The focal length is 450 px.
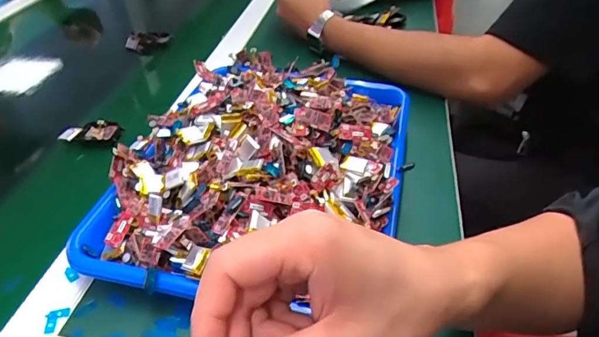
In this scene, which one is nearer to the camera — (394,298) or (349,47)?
(394,298)

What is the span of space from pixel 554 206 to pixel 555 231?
3.0cm

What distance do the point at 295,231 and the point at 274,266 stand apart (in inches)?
0.70

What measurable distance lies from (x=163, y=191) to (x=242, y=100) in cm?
10.6

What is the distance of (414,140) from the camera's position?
61.7 cm

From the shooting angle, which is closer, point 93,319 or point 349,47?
point 93,319

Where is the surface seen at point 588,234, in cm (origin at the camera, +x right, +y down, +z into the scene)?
(20.4, 4.6, 32.0)

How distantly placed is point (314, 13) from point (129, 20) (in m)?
0.733

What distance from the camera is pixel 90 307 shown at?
0.349m

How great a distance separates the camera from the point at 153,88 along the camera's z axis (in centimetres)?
133.8

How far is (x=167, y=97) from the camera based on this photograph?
135.4cm

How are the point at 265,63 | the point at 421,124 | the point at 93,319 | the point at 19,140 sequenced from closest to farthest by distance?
1. the point at 93,319
2. the point at 265,63
3. the point at 421,124
4. the point at 19,140

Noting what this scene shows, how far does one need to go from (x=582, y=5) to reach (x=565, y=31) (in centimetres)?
3.2

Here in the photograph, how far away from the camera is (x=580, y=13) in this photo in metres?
0.524

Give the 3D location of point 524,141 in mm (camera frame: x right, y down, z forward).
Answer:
(353, -42, 711)

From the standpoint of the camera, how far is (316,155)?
38.2 cm

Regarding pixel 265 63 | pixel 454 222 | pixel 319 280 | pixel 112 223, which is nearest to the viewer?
pixel 319 280

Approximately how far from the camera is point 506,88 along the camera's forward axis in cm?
55.0

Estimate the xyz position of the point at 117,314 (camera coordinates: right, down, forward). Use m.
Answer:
(-0.138, 0.111, 0.345)

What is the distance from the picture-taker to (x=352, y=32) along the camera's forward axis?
24.05 inches

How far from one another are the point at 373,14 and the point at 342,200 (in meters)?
0.476

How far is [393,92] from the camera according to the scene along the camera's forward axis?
1.747ft

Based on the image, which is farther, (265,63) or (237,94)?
(265,63)
